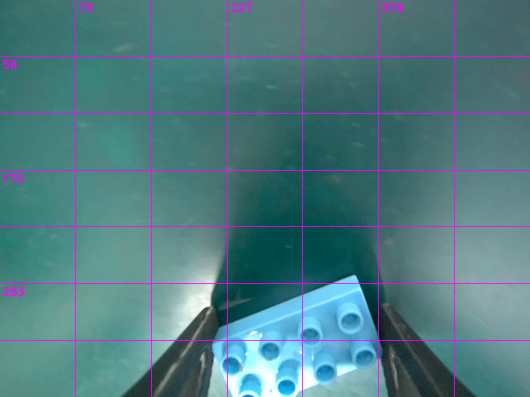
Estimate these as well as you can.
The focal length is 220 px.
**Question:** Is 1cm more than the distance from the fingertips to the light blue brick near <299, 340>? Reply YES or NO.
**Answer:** NO

